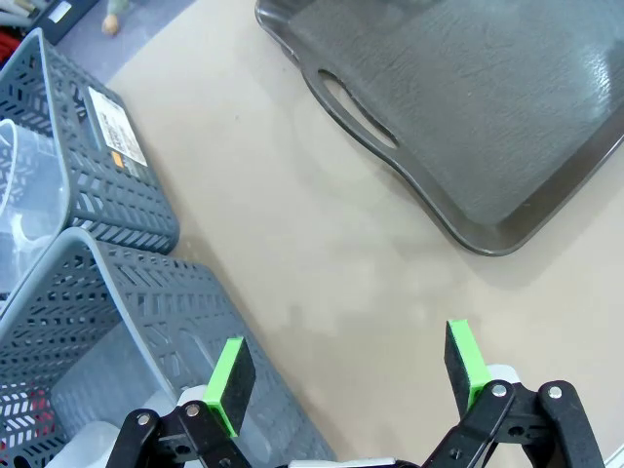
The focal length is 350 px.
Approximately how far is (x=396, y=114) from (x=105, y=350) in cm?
32.7

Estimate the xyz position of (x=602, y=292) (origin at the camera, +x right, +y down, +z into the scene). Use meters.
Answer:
(0.215, 0.039, 0.201)

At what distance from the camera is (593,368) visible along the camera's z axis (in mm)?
197

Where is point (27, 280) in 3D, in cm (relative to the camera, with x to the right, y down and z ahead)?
(-16.7, 2.4, 15.7)

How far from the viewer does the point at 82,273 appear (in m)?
0.183

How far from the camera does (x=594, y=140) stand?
0.203 m

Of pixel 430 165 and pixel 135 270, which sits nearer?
pixel 135 270

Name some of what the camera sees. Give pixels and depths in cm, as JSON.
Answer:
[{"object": "grey slotted plastic baskets", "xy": [136, 195], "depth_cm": 23.6}]

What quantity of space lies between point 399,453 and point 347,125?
23.6 cm

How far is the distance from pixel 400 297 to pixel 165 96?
0.278 metres

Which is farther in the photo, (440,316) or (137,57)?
(137,57)

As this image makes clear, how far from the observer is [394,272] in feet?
0.788

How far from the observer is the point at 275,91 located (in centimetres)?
27.4

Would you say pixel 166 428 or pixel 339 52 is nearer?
pixel 166 428

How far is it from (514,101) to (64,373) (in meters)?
0.495

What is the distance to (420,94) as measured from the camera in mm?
243

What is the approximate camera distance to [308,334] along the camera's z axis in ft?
0.819

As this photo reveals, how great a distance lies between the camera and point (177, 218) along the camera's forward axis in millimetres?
284
